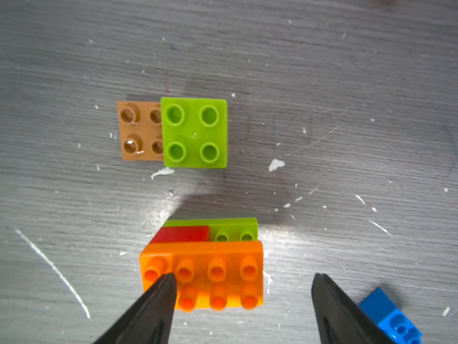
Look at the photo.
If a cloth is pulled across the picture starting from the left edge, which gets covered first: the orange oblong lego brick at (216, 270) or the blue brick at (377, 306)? The orange oblong lego brick
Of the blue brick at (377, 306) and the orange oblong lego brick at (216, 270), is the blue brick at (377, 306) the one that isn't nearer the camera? Yes
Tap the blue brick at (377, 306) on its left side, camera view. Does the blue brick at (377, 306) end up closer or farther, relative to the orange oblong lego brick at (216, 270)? Farther
